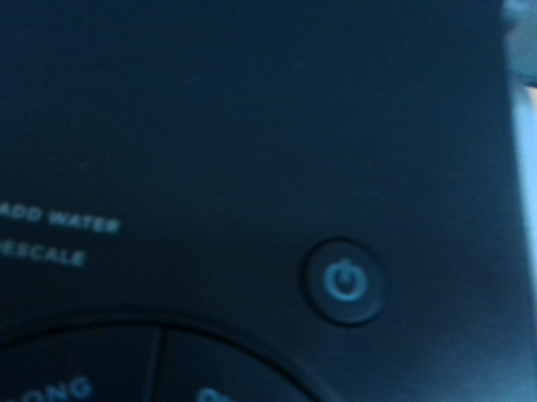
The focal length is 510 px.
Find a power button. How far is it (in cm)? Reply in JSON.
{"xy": [346, 287], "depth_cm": 7.2}
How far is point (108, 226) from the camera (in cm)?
6.7
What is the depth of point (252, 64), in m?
0.08
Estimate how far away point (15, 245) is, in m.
0.06
